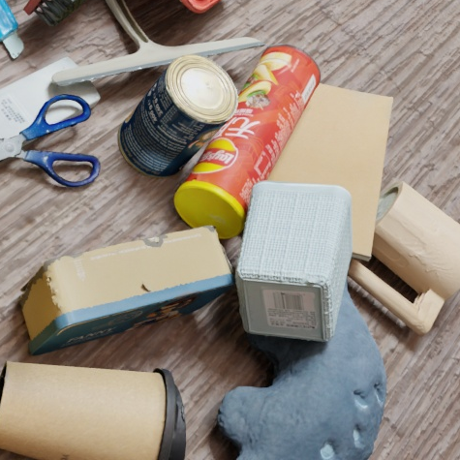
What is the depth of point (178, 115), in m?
0.800
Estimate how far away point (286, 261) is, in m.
0.724
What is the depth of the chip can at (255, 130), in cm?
88.4
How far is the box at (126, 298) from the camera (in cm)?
73.2
